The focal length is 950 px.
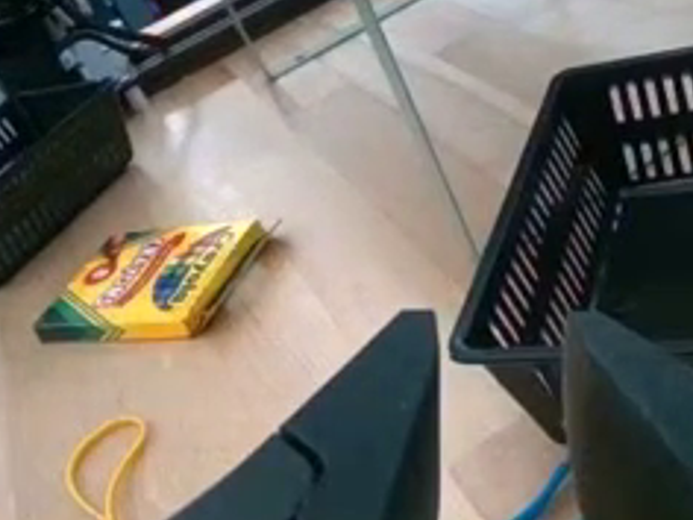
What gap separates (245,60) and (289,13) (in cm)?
6.4

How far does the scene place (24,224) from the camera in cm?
55.9

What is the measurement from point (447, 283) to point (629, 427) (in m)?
0.296

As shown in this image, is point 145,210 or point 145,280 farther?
point 145,210

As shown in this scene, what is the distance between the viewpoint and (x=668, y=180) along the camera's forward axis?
0.360 metres

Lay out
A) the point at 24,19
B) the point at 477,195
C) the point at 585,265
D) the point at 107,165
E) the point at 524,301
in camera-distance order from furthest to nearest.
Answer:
the point at 24,19 > the point at 107,165 > the point at 477,195 > the point at 585,265 > the point at 524,301

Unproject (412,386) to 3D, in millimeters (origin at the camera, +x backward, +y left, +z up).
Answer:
(-84, -6, -11)

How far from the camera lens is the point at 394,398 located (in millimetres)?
81

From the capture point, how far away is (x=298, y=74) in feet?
2.054

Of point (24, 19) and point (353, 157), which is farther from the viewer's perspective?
point (24, 19)

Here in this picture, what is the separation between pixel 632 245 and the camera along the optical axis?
1.129 ft

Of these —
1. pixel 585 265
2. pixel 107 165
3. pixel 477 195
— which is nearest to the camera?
pixel 585 265

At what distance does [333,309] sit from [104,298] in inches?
5.06

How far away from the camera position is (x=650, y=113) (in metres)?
0.349

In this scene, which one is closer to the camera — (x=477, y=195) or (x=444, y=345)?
(x=444, y=345)

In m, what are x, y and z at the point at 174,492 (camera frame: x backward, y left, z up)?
(-0.350, 0.060, -0.081)

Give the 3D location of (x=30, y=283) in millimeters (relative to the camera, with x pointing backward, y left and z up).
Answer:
(-538, 171, -12)

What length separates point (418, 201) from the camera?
1.439 ft

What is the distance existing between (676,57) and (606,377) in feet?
0.904

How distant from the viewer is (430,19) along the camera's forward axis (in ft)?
2.014

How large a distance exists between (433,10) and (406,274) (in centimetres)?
28.4

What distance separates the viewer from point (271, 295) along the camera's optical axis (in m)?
0.428

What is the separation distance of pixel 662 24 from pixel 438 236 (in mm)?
181
